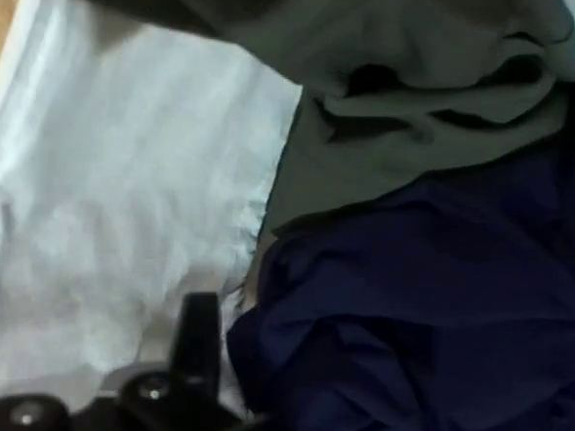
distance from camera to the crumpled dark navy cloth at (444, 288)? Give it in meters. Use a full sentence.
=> From the lens, the crumpled dark navy cloth at (444, 288) is about 0.350 meters away.
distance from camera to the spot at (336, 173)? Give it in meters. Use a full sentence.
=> From the lens, the spot at (336, 173) is about 0.349 meters away.
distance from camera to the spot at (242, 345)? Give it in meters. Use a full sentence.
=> From the lens, the spot at (242, 345) is about 0.371 meters away.
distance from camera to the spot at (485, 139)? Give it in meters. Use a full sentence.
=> From the lens, the spot at (485, 139) is about 0.324 meters away.
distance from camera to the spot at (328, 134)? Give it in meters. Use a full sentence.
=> From the lens, the spot at (328, 134) is about 0.338 meters away.
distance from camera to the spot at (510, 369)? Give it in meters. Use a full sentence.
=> From the lens, the spot at (510, 369) is about 0.359 meters away.
